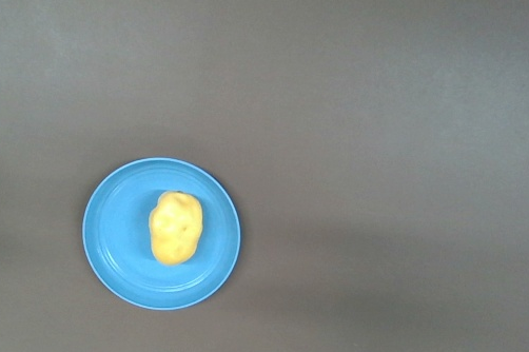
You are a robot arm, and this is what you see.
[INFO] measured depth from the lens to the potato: 47.5 cm.
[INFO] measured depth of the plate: 53.1 cm.
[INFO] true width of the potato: 6.2 cm.
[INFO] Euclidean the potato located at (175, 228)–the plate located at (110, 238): 10.6 cm.
